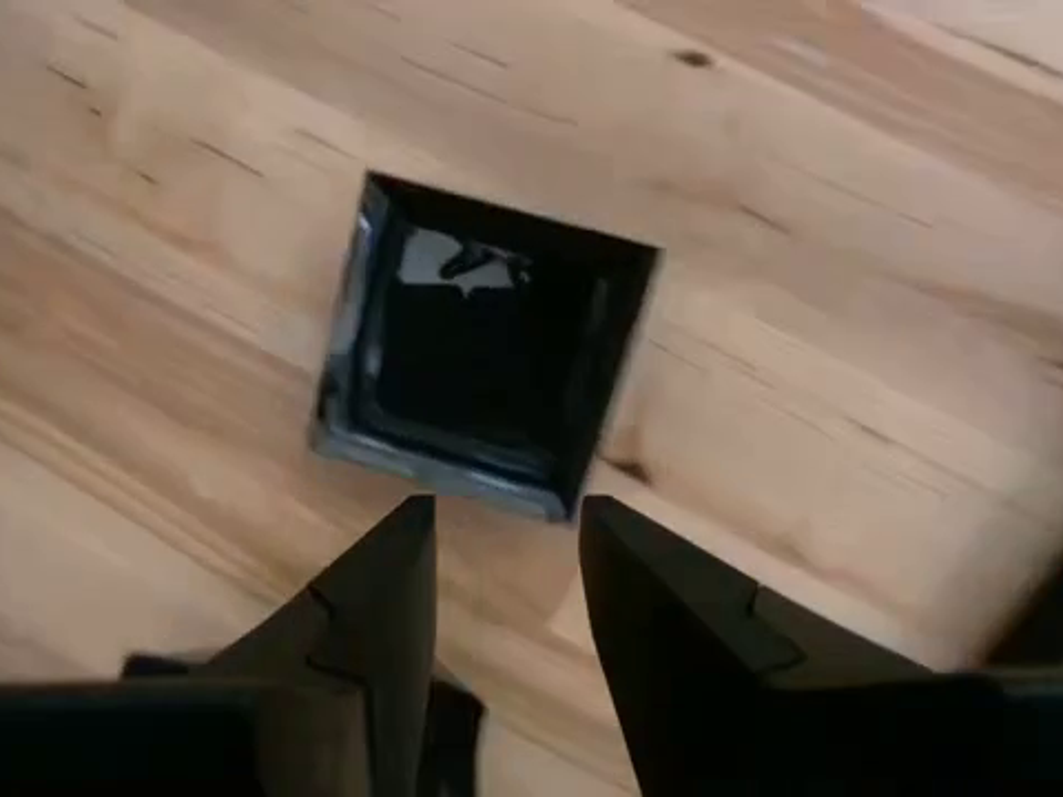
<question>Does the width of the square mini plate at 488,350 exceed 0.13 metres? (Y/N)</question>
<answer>N</answer>
